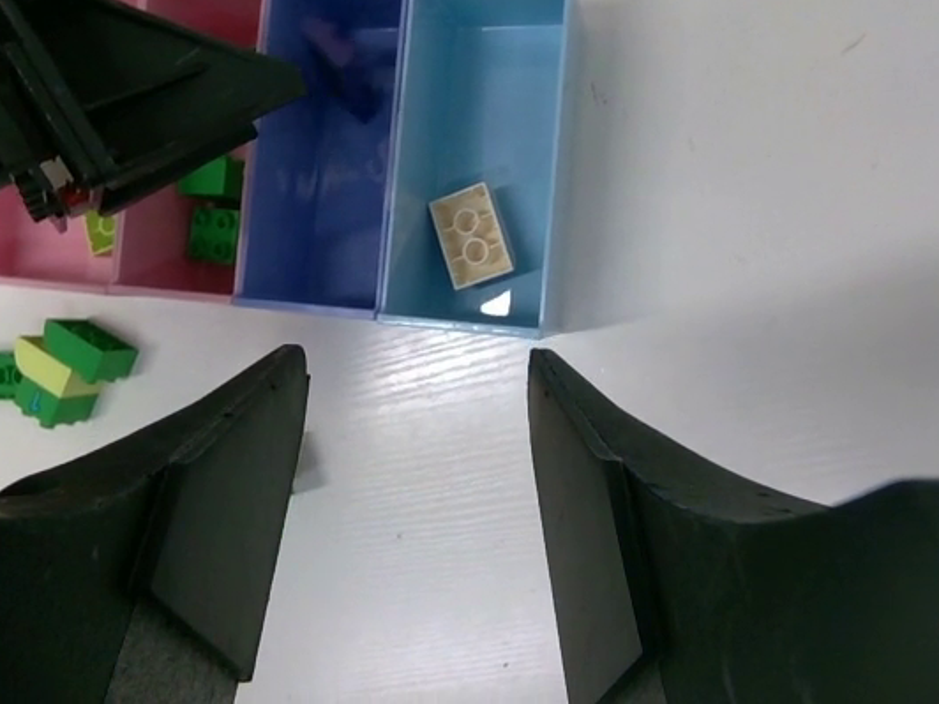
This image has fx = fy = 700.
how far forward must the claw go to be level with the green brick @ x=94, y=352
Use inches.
about 5.6 in
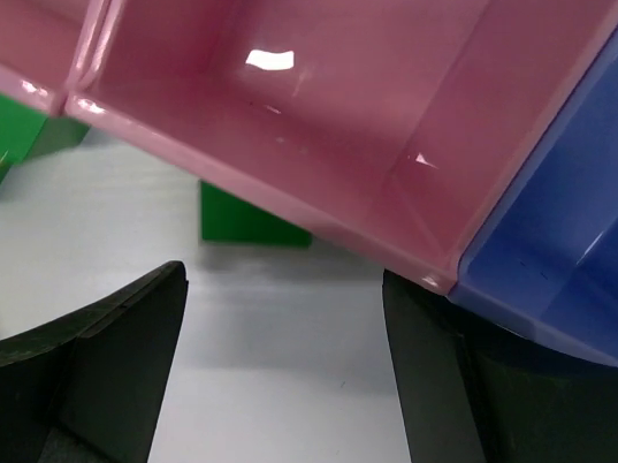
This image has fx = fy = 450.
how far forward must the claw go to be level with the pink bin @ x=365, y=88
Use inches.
about 1.6 in
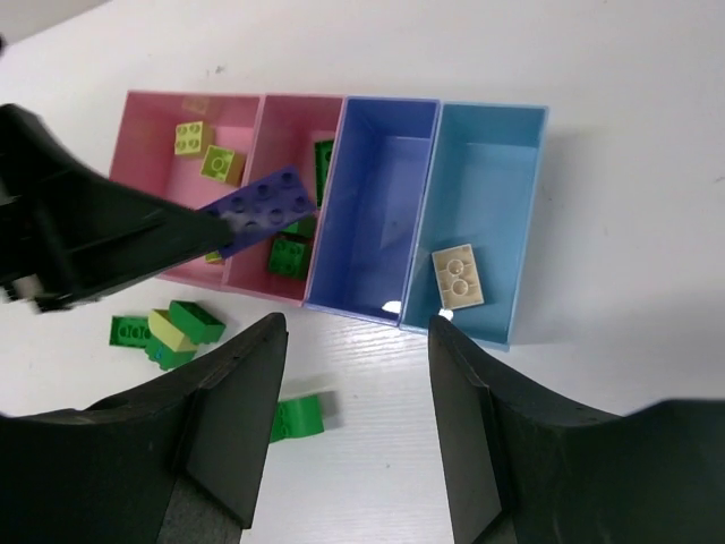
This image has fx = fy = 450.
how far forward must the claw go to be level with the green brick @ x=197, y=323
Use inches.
about 5.5 in
